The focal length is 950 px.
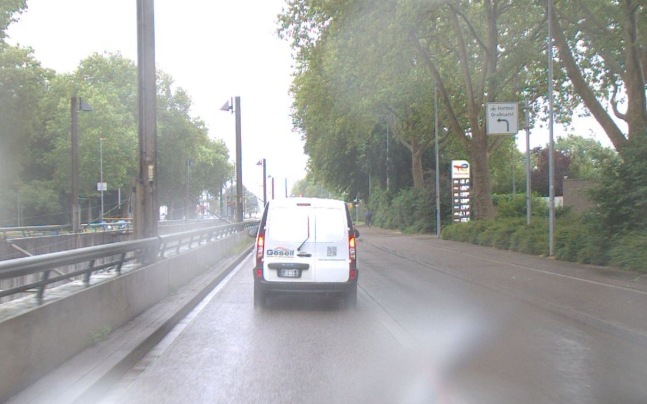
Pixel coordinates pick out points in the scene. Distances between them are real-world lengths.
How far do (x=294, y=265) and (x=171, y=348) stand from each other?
429 centimetres

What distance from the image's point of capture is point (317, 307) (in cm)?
1532

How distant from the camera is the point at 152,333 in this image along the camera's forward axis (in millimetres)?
11223

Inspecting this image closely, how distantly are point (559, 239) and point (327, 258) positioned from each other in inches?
643

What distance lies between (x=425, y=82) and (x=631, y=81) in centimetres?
2257

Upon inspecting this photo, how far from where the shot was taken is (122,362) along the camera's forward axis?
8.99m

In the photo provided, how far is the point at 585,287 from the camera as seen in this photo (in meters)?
18.6

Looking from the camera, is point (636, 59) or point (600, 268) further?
point (636, 59)

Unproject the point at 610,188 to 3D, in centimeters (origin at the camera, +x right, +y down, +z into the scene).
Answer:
(767, -35, 2559)

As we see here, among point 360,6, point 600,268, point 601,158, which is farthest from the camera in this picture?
point 360,6

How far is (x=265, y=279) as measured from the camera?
14991 mm

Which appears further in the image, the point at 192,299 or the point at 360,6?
the point at 360,6

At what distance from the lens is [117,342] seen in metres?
10.1

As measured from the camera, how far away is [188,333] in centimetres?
1235

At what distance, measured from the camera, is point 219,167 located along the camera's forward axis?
587 inches

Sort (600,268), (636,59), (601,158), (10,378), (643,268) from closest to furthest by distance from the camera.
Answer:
(10,378) < (643,268) < (600,268) < (601,158) < (636,59)

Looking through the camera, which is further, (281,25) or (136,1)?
(281,25)

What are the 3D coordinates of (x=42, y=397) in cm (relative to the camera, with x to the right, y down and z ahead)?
(-212, 141, 713)

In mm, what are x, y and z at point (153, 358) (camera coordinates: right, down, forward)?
(-1776, 1559, 9943)

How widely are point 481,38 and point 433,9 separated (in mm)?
21062

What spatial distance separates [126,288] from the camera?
11916 mm

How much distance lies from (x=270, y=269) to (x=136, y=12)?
4.54m

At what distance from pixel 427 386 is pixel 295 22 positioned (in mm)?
42741
